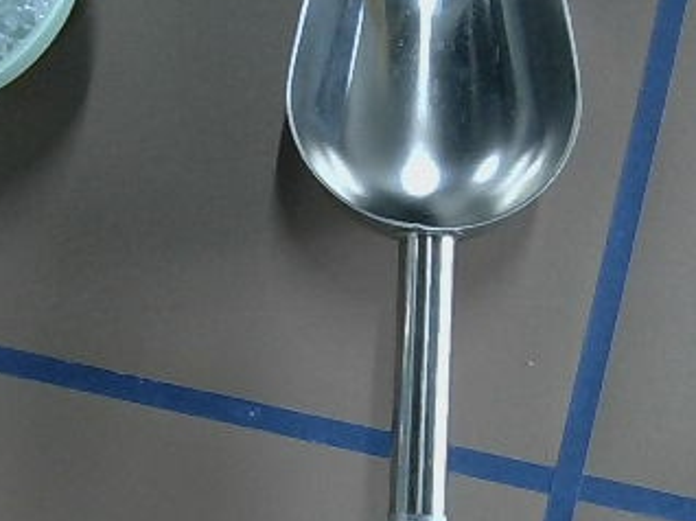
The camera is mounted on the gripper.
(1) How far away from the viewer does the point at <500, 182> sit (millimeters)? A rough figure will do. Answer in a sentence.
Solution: It's about 352 mm away.
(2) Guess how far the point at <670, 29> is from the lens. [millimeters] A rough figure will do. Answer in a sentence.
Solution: The point at <670, 29> sits about 388 mm away.
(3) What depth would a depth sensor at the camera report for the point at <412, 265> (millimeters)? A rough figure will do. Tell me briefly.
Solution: Around 333 mm.
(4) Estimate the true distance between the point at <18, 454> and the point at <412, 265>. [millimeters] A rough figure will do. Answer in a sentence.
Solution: That's roughly 164 mm.
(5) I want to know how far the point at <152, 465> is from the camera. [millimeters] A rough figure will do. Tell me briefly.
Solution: About 370 mm from the camera.
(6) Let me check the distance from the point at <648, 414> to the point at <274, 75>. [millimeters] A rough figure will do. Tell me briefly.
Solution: Close to 188 mm.
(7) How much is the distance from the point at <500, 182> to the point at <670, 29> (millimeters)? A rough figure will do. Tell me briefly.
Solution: approx 97 mm
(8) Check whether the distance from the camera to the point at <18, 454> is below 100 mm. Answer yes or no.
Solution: No
